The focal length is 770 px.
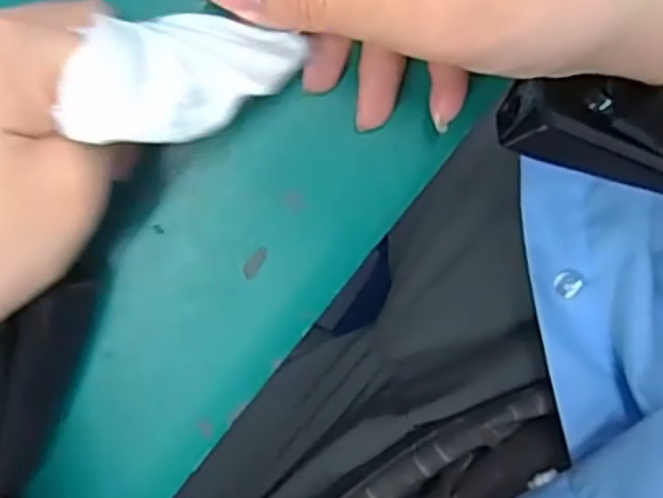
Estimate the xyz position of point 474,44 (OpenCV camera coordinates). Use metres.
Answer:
(0.033, -0.049, 0.186)

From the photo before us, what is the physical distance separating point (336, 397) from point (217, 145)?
197 millimetres

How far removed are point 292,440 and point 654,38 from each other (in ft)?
0.893

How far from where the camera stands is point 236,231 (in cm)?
25.5

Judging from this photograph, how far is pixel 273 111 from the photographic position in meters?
0.250

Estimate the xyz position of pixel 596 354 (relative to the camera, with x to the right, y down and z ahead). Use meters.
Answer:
(0.107, 0.042, 0.336)

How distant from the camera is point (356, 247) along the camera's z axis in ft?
0.862

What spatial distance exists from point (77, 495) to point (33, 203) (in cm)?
12.7

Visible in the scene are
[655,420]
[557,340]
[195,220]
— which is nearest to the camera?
[195,220]

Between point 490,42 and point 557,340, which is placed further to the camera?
point 557,340

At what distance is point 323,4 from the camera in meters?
0.191

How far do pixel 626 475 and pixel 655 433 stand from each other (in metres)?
0.020

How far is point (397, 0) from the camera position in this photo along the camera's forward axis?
0.601ft

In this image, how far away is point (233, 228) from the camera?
255 millimetres

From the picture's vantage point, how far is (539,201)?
35.9cm

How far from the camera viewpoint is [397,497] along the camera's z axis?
1.129ft

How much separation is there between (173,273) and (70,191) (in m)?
0.079

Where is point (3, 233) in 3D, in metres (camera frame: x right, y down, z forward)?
(-0.078, -0.004, 0.176)

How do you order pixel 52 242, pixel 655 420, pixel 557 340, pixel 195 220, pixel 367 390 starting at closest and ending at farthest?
pixel 52 242
pixel 195 220
pixel 655 420
pixel 557 340
pixel 367 390

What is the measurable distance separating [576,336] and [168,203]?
0.184m

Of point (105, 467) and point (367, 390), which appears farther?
point (367, 390)

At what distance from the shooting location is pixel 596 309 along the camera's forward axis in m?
0.343

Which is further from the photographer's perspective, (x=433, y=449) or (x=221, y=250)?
(x=433, y=449)
